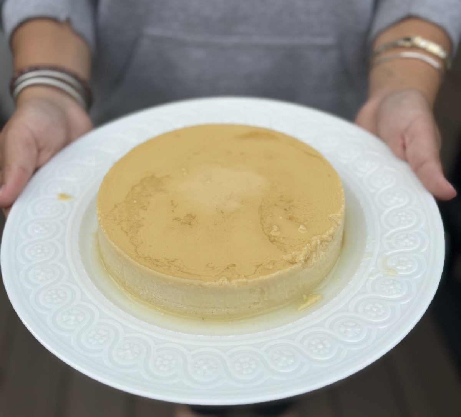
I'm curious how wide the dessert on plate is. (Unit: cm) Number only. 17
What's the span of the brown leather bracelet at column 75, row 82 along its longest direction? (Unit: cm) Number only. 7
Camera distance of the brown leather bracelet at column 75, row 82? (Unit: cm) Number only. 62
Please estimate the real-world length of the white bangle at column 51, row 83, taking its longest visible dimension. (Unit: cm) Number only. 6
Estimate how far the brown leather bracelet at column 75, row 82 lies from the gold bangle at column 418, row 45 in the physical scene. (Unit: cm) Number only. 31
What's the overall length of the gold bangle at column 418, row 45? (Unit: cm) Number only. 6
